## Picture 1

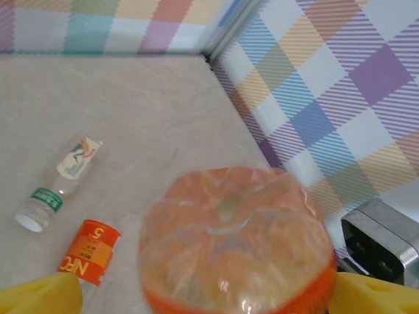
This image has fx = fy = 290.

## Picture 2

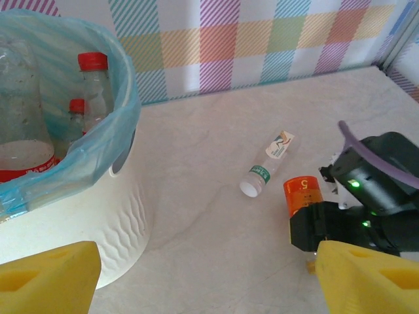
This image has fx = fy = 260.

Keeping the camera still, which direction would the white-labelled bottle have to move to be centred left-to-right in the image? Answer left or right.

left

